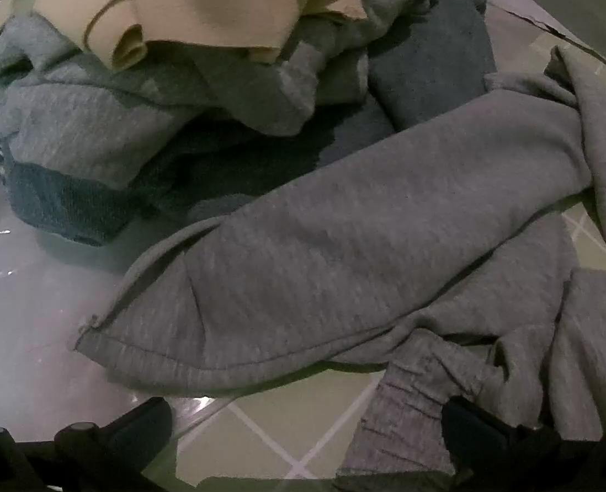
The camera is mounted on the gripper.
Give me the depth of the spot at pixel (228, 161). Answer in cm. approximately 17.7 centimeters
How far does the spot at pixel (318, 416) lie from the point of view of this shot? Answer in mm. approximately 147 millimeters
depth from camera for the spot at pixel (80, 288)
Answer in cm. approximately 17.5 centimeters
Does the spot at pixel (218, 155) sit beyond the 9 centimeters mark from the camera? yes
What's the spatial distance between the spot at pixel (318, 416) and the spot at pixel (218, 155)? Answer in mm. approximately 119 millimeters
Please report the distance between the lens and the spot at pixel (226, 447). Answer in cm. approximately 14.0 centimeters
